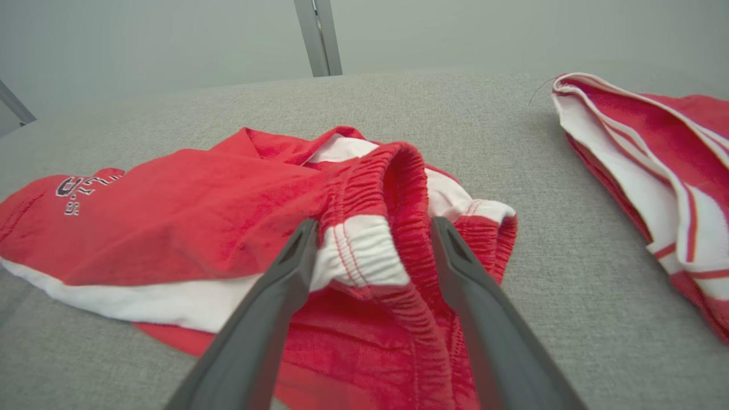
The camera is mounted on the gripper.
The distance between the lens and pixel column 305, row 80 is 381 mm.
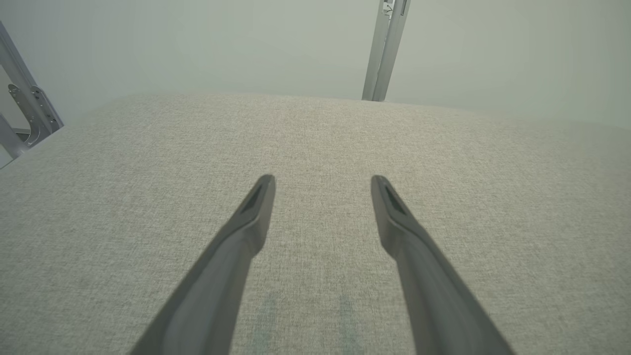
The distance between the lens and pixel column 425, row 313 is 60 mm.
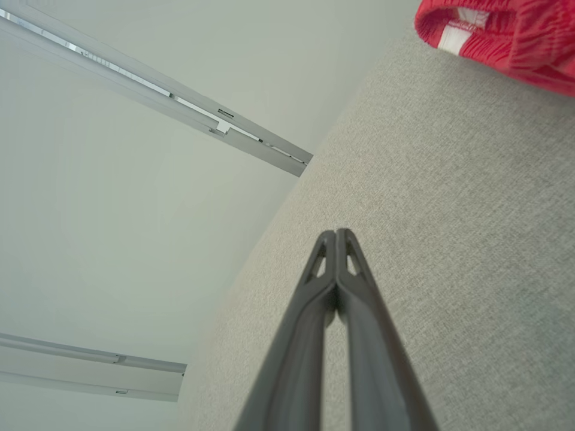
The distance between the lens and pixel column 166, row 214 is 839 mm.
